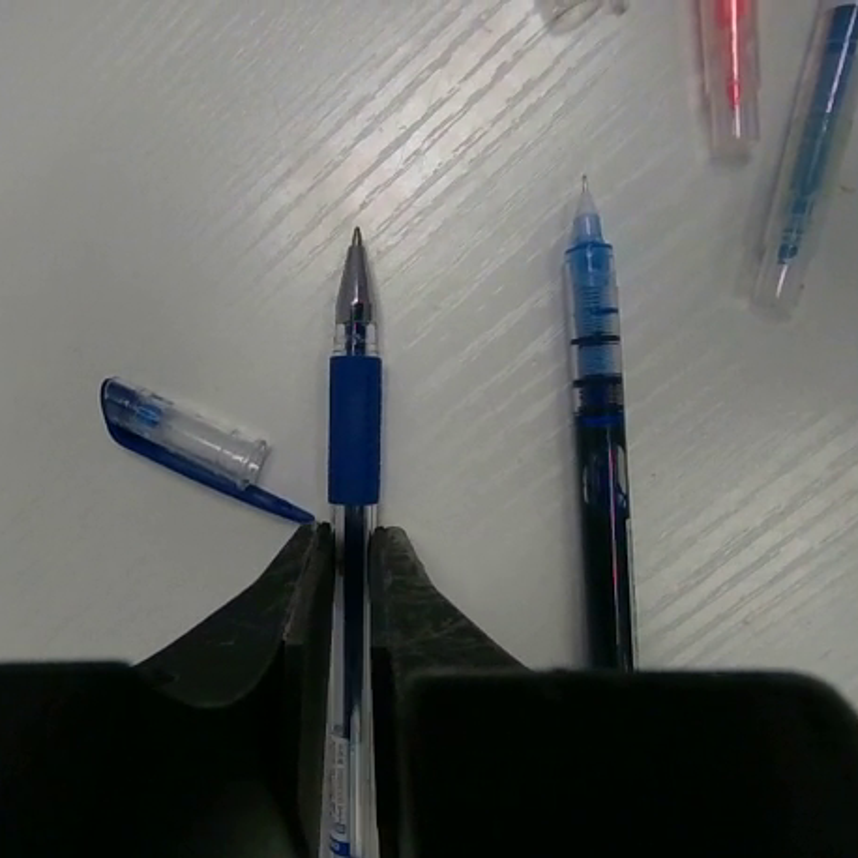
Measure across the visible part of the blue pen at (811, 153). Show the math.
Actual size ≈ 1.0 cm
Endpoints: (784, 147), (839, 161)
Apparent size = √((839 − 784)² + (161 − 147)²) = 57 px
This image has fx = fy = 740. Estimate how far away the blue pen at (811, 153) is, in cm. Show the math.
Distance from the camera = focal length × actual size ÷ apparent size = 740 × 1.0 ÷ 57 = 13.0 cm
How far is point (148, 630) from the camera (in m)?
0.16
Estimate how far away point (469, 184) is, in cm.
14.6
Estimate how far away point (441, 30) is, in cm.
14.5
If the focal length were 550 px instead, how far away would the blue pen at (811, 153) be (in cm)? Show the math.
Distance from the camera = focal length × actual size ÷ apparent size = 550 × 1.0 ÷ 57 = 9.6 cm
